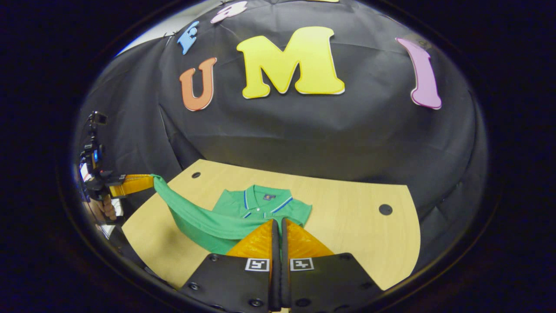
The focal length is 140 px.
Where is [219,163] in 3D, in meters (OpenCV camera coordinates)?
(-0.331, 0.017, 0.725)

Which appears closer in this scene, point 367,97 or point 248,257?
point 248,257

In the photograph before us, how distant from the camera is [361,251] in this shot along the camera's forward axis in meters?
0.237

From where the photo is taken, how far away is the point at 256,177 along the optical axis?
585mm

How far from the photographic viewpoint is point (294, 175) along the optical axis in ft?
1.885

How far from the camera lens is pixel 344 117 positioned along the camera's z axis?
0.365 m

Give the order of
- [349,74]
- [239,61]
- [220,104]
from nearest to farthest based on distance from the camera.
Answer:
1. [349,74]
2. [239,61]
3. [220,104]

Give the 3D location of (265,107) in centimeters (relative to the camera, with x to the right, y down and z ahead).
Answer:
(-4.8, -21.1, 45.1)

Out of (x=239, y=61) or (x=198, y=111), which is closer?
(x=239, y=61)

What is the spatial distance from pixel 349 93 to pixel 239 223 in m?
0.433

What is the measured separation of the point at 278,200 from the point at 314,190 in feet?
0.453

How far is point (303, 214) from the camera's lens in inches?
14.96

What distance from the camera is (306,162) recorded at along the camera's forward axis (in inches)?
20.28

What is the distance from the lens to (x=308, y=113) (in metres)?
0.406

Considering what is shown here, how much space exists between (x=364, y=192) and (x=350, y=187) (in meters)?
0.062

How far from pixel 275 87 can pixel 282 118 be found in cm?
12.4

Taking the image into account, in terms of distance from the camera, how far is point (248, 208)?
16.77 inches

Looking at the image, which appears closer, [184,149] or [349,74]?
[349,74]

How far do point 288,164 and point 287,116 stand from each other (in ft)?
0.708

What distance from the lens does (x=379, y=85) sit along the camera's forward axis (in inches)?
10.33

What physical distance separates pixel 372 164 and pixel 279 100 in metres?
0.408

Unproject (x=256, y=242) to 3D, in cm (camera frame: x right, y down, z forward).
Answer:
(-1.7, 7.2, 9.0)

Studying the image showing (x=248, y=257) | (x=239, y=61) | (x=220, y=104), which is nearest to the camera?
(x=248, y=257)
